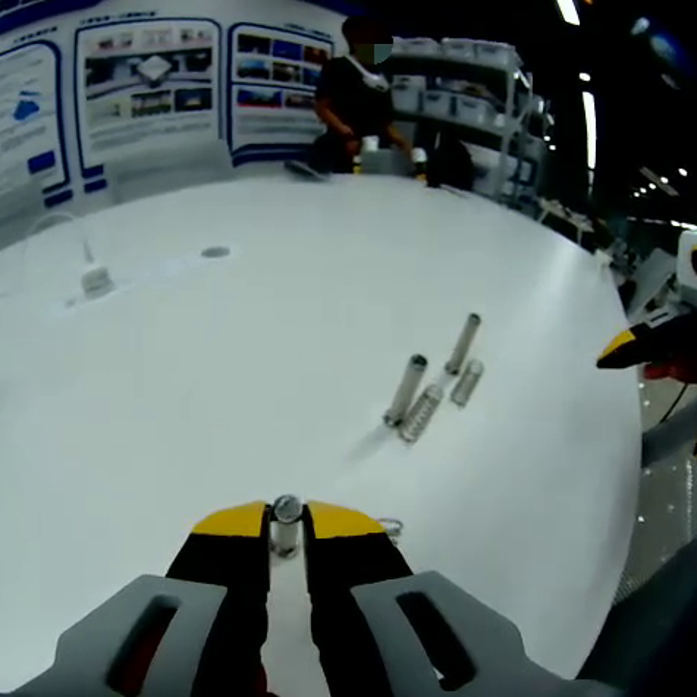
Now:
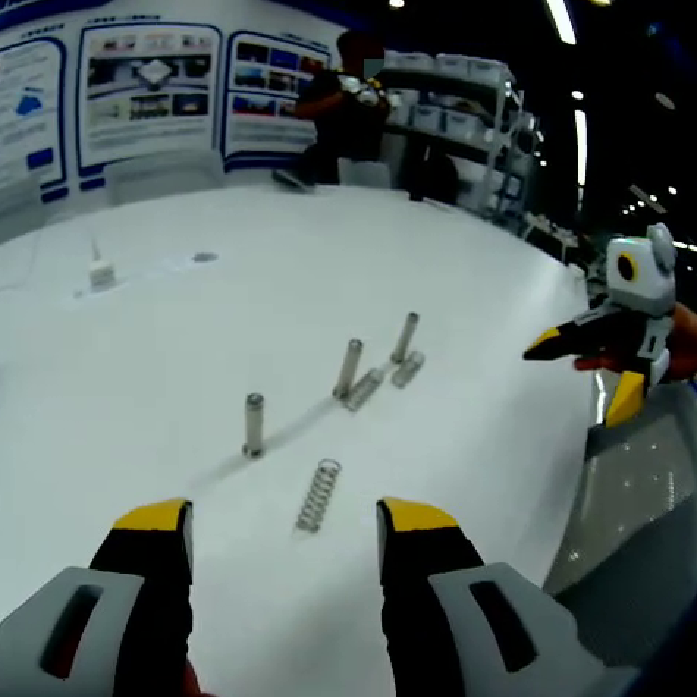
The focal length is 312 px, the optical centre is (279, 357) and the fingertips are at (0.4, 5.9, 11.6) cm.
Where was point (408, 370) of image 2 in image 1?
[468, 383]
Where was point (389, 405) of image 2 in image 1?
[451, 428]
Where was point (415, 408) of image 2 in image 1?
[480, 428]
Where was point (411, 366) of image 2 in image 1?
[470, 378]
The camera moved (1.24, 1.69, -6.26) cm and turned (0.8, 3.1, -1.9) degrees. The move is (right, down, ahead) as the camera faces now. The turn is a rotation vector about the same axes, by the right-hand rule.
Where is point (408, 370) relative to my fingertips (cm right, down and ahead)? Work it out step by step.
Same point in image 1: (468, 383)
Lens distortion: too large to triangulate
Depth ≈ 29.4 cm
Right of the camera ≈ 12.9 cm
Down from the camera ≈ 1.3 cm
From the fingertips = (right, down, depth) − fingertips = (12.9, 1.3, 29.4) − (0.4, 5.9, 11.6) = (12.5, -4.6, 17.8) cm
Is that point where the fingertips would close? no
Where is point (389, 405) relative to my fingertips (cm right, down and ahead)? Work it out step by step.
Same point in image 1: (451, 428)
Lens distortion: too large to triangulate
Depth ≈ 26.7 cm
Right of the camera ≈ 9.9 cm
Down from the camera ≈ 4.3 cm
From the fingertips = (right, down, depth) − fingertips = (9.9, 4.3, 26.7) − (0.4, 5.9, 11.6) = (9.5, -1.6, 15.1) cm
Is that point where the fingertips would close? no
